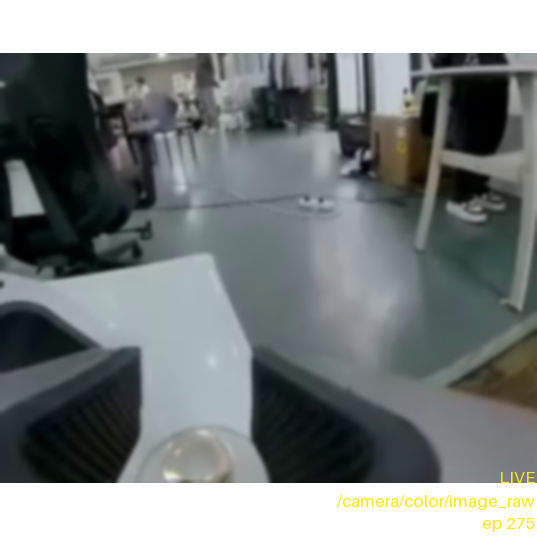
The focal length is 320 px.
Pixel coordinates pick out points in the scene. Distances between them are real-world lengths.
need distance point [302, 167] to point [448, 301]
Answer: about 1.86 m
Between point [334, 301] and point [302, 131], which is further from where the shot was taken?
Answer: point [302, 131]
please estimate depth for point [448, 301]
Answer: about 1.11 m
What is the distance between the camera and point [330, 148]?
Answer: about 3.21 m
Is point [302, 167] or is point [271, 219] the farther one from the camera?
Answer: point [302, 167]
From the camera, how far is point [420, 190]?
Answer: about 2.01 m
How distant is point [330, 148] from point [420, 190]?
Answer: about 1.45 m
